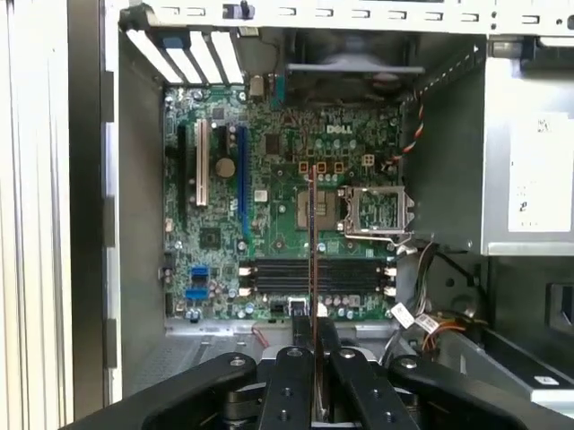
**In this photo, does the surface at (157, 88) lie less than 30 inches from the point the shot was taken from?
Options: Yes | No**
Yes

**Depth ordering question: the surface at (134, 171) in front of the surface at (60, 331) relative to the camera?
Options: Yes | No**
Yes

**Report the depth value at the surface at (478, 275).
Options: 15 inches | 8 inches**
15 inches

